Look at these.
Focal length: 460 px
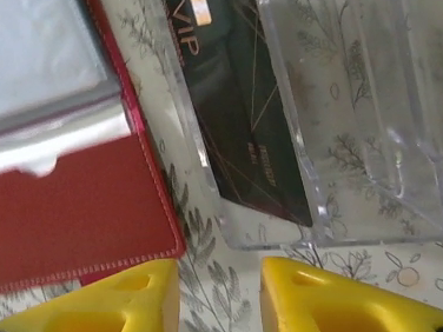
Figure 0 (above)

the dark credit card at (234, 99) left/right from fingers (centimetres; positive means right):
0.6
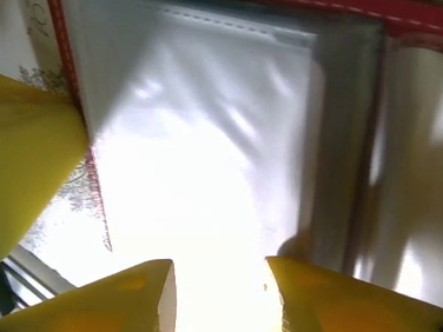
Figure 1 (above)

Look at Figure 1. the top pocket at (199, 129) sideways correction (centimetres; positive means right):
-0.4
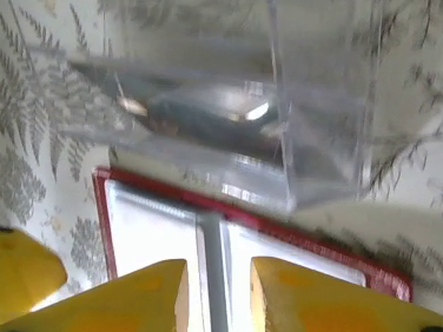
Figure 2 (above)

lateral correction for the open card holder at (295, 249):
right
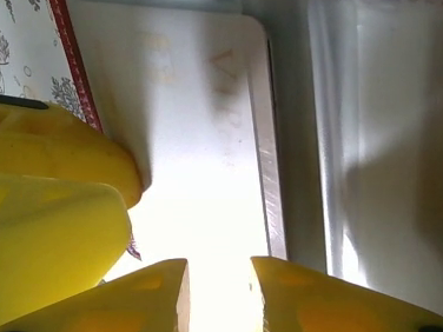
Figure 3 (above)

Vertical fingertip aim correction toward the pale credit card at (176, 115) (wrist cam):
up
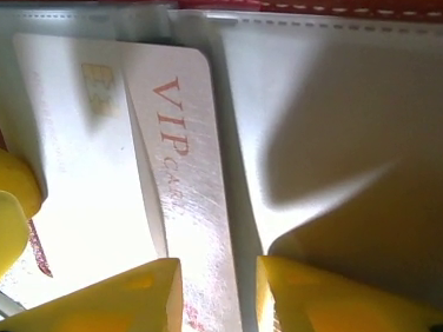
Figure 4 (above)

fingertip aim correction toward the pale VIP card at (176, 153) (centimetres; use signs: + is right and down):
(-0.9, -2.4)
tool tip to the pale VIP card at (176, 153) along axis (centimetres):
1.0
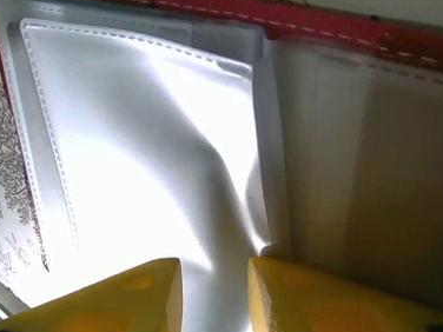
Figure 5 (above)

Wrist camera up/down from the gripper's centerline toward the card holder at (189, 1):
up
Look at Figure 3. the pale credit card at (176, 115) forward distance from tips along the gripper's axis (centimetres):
2.2
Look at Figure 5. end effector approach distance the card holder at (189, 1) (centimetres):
1.3
